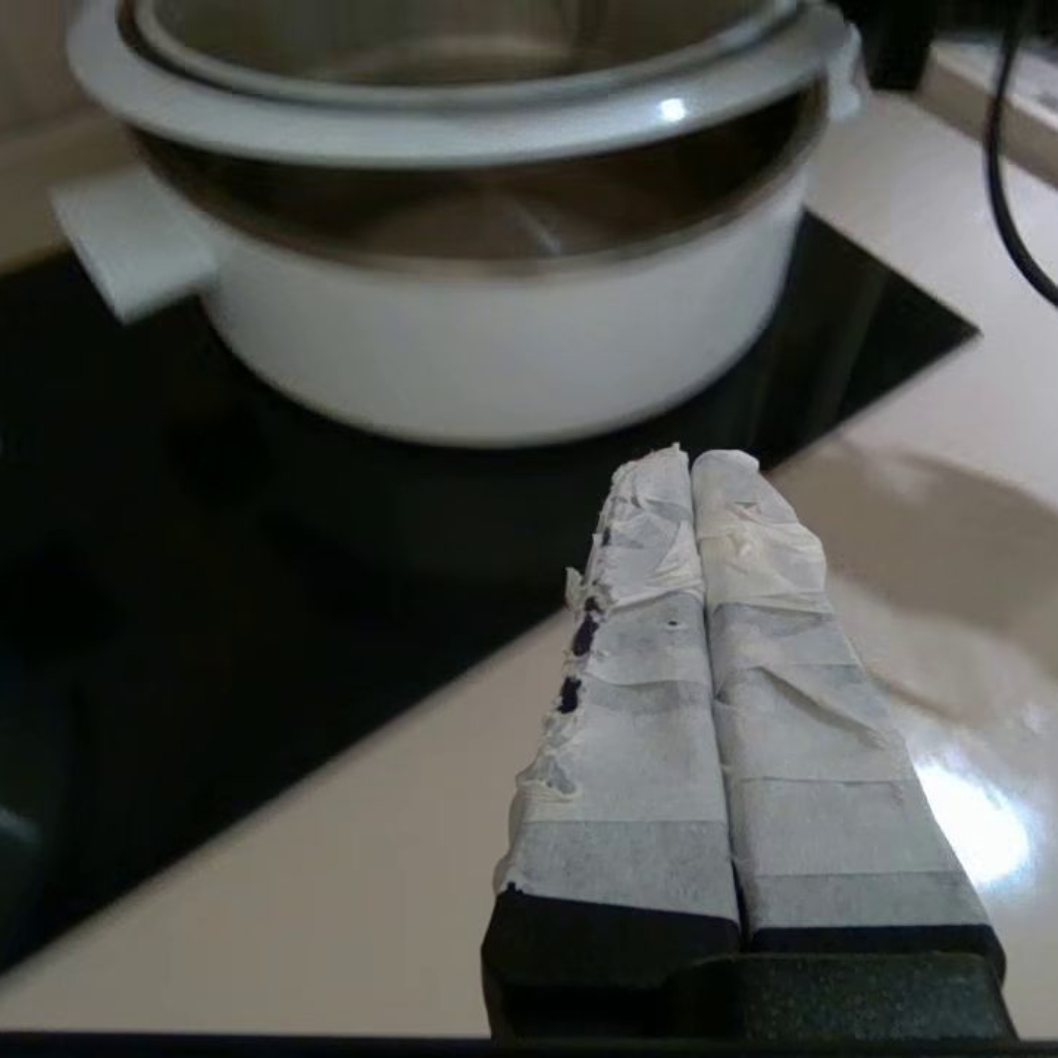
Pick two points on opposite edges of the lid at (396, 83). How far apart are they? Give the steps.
Physical size ≈ 26.6 cm
Endpoints: (81, 83), (808, 83)
Apparent size = 808 − 81 = 727 px
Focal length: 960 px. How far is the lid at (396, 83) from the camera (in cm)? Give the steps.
Distance = focal length × physical size ÷ apparent size = 960 × 26.6 ÷ 727 = 35.1 cm
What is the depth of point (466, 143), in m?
0.314
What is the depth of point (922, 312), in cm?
53.6
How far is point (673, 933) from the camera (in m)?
0.074
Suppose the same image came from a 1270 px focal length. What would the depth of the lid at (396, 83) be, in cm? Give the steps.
Distance = focal length × physical size ÷ apparent size = 1270 × 26.6 ÷ 727 = 46.5 cm
